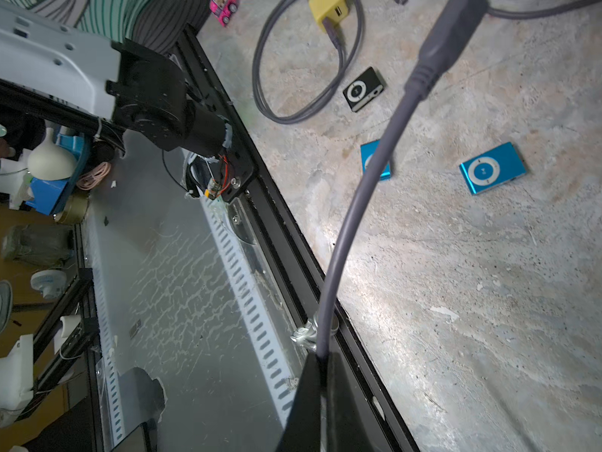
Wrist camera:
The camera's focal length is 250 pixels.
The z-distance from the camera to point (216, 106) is 0.424 meters.
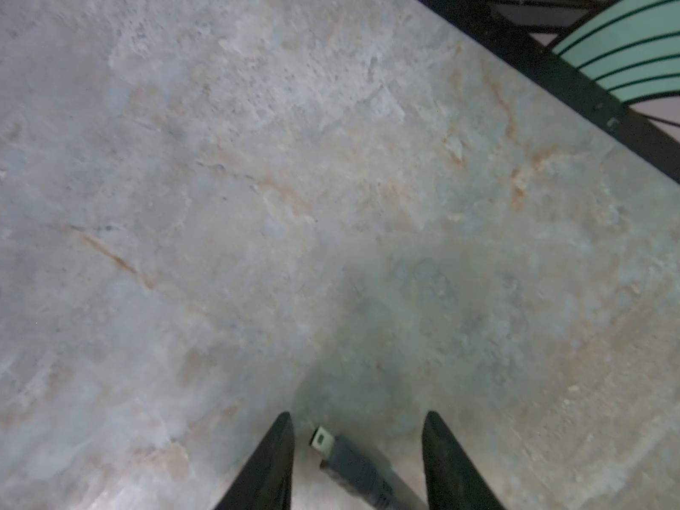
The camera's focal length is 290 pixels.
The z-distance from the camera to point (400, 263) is 0.111 meters.
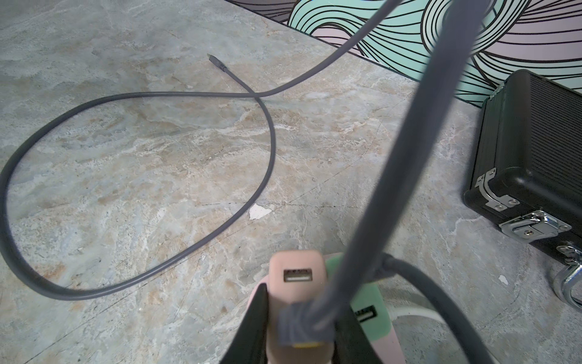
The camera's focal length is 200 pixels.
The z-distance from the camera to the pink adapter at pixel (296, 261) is 0.089 meters.
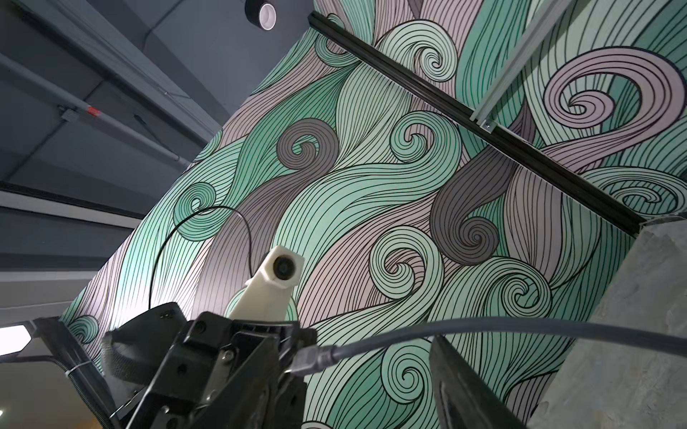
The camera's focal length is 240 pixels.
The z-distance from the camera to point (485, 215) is 0.554 meters.
